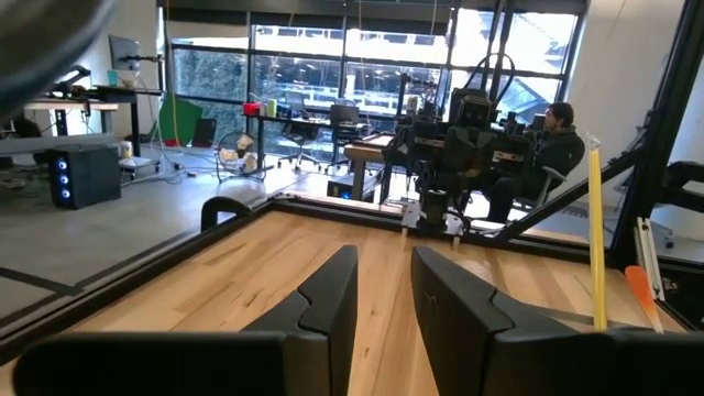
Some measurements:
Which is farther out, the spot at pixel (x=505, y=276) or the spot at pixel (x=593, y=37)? the spot at pixel (x=593, y=37)
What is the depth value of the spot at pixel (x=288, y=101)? 480.3 cm
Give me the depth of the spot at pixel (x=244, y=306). 45.7 cm
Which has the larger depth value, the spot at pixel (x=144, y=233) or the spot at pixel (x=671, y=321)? the spot at pixel (x=144, y=233)
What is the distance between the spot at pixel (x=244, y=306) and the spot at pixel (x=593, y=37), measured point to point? 473.3 cm
